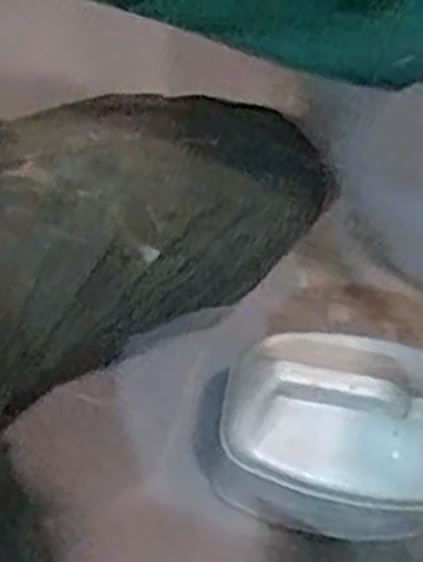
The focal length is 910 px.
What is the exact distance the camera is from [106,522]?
2.623 ft

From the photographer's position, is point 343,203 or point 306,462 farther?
point 343,203

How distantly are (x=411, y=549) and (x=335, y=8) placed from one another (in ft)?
1.69

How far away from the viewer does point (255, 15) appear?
1.436 ft

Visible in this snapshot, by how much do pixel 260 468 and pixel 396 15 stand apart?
322mm

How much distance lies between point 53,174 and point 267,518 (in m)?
0.36

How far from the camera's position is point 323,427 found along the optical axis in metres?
0.60

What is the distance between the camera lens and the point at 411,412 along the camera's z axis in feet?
1.95

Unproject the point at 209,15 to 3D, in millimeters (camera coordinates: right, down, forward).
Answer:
(-1, -128, 442)

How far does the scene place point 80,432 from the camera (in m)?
0.81

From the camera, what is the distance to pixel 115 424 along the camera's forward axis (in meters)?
0.81

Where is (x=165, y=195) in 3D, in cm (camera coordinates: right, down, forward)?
(-3.3, -5.9, 63.0)

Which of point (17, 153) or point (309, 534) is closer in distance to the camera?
point (17, 153)

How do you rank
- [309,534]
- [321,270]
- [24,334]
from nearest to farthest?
1. [24,334]
2. [309,534]
3. [321,270]

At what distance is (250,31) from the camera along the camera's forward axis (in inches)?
17.51

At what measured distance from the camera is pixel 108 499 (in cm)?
80.0

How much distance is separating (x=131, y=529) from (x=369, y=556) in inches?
8.09

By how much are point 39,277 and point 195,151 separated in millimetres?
153

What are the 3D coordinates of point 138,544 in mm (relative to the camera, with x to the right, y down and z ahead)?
(-65, 233, 794)

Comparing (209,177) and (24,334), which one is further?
(209,177)

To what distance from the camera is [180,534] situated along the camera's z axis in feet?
2.58

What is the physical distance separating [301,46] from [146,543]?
1.639 ft

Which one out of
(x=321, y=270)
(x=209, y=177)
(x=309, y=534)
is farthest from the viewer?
(x=321, y=270)
